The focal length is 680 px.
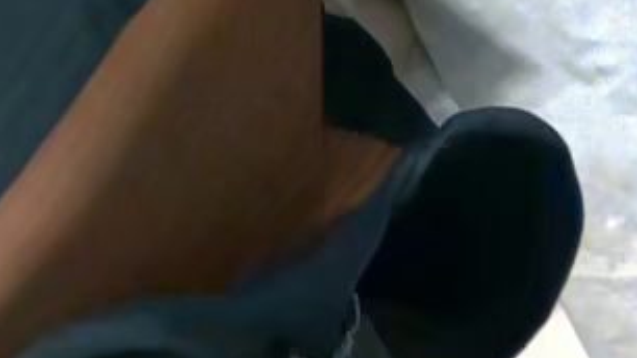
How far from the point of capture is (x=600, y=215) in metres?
0.212

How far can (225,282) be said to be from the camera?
0.900 feet

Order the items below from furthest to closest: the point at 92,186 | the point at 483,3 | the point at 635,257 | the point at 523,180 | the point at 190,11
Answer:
the point at 92,186
the point at 190,11
the point at 635,257
the point at 483,3
the point at 523,180

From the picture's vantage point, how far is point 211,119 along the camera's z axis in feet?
0.844

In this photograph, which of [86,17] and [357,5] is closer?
[357,5]

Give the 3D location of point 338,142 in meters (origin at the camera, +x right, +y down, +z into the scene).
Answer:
(0.007, -0.014, 0.245)

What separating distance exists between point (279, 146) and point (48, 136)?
0.101 meters

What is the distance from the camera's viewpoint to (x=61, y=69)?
0.884ft

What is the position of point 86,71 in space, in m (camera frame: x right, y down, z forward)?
(-0.093, -0.043, 0.267)

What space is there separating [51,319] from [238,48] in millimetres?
152

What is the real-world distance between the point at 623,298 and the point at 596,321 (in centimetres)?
1.3

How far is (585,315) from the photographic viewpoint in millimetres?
227

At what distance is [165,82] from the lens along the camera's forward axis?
25.8cm

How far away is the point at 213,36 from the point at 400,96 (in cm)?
7.4

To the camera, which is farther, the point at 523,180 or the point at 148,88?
the point at 148,88

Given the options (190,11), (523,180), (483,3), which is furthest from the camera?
(190,11)

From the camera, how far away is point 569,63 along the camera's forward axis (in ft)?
0.634

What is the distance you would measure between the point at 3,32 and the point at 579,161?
226 mm

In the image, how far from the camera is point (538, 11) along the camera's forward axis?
0.622ft

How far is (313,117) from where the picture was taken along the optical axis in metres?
0.246

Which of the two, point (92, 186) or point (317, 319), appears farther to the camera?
point (92, 186)

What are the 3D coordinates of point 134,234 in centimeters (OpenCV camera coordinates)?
(-7.6, 2.2, 28.0)

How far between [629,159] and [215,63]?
145 mm
